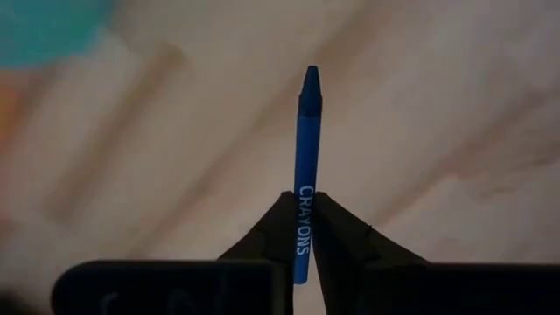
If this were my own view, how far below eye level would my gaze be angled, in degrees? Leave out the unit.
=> 72
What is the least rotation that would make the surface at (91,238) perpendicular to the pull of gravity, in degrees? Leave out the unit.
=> 0
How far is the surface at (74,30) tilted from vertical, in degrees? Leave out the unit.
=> 88
